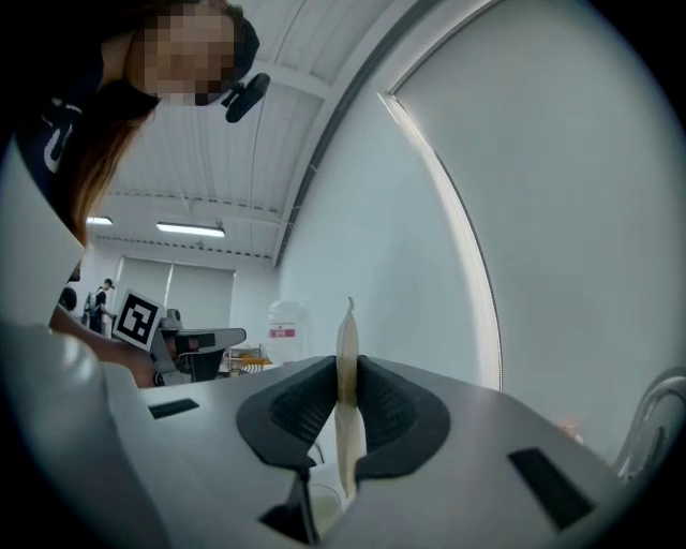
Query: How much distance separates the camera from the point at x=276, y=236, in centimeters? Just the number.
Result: 352.3
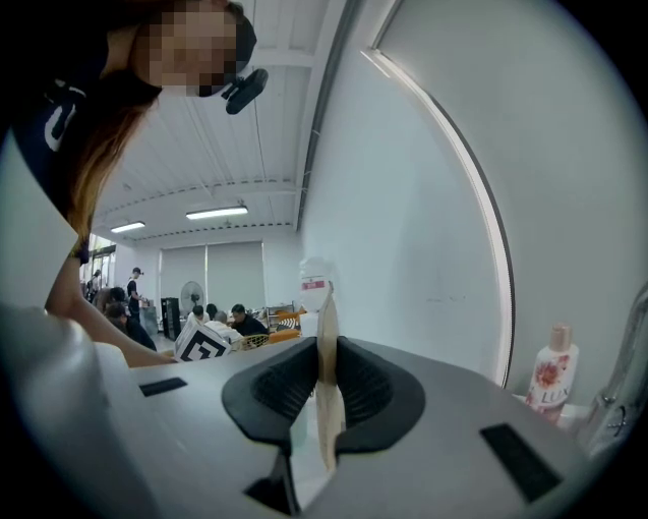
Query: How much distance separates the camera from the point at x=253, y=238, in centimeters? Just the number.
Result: 474.6
